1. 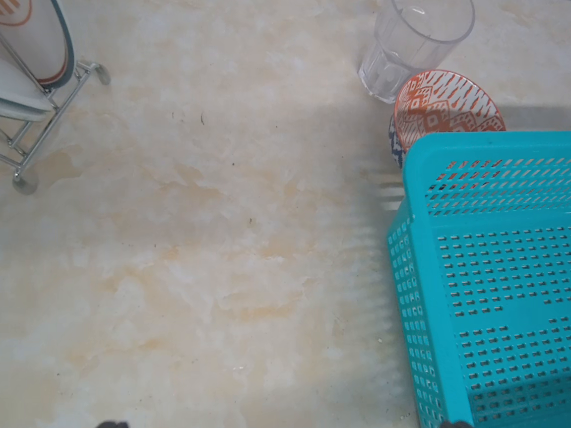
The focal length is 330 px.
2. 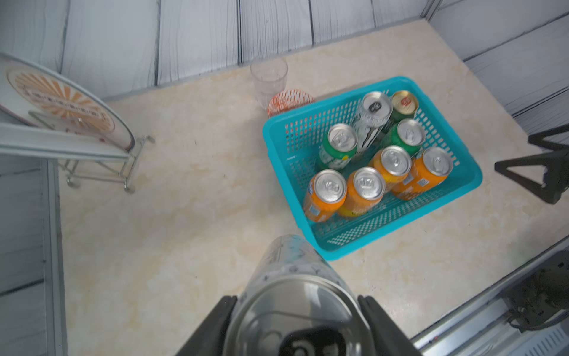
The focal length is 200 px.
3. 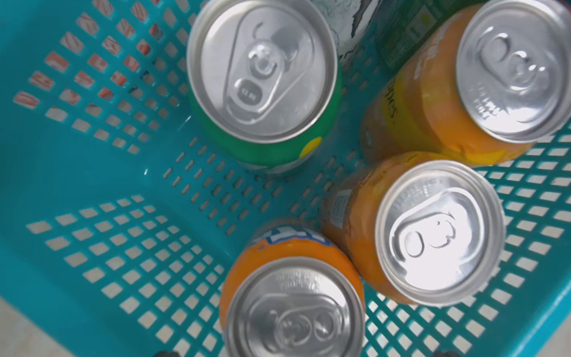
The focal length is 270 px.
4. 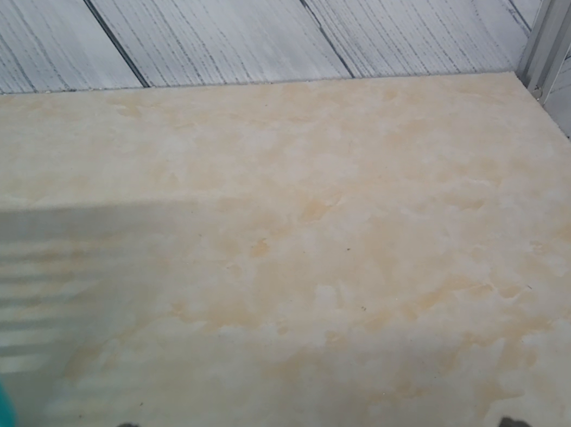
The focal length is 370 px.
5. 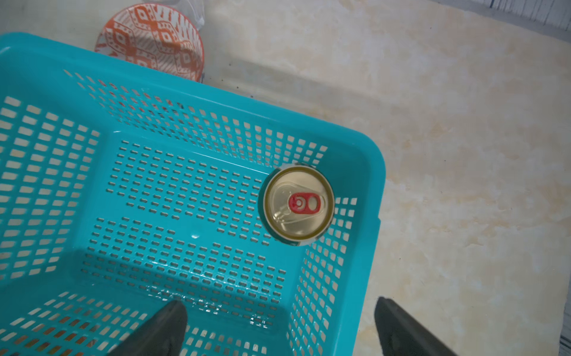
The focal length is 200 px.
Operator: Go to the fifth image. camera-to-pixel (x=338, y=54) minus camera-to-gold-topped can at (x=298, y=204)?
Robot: Pixel (x=338, y=54) sits deeper in the scene than the gold-topped can at (x=298, y=204), by 5.2in.
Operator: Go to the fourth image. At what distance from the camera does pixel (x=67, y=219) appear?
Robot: In camera coordinates, pixel (x=67, y=219) has a depth of 10.5in.
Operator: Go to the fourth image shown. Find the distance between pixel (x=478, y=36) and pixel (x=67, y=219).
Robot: The segment joining pixel (x=478, y=36) and pixel (x=67, y=219) has a length of 15.5in.
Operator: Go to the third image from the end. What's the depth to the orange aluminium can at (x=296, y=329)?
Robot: Relative to the camera, the orange aluminium can at (x=296, y=329) sits at a depth of 3.8in.
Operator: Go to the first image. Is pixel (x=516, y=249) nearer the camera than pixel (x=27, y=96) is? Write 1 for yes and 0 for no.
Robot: 0
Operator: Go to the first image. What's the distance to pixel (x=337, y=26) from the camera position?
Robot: Looking through the camera, pixel (x=337, y=26) is about 15.7in away.
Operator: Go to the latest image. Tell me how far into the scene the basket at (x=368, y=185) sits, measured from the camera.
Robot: The basket at (x=368, y=185) lies at roughly 6.7in from the camera.
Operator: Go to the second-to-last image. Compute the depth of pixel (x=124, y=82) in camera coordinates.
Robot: From where the picture was taken, pixel (x=124, y=82) is about 16.3in away.
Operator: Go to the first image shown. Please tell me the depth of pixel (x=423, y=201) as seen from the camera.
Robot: Pixel (x=423, y=201) has a depth from the camera of 9.1in.
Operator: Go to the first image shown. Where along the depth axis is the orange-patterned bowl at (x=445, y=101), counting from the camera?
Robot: The scene depth at the orange-patterned bowl at (x=445, y=101) is 13.5in.
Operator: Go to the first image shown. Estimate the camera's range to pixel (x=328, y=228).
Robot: The distance from the camera to pixel (x=328, y=228) is 12.6in.
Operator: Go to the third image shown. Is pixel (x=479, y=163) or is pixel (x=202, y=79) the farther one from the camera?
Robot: Between pixel (x=479, y=163) and pixel (x=202, y=79), the greater distance from the camera belongs to pixel (x=479, y=163).
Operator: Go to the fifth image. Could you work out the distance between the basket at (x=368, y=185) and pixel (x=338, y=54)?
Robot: A string stretched from the basket at (x=368, y=185) to pixel (x=338, y=54) would measure 8.4in.
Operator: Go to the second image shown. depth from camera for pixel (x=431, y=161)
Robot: The z-distance from the camera to pixel (x=431, y=161) is 13.7in.
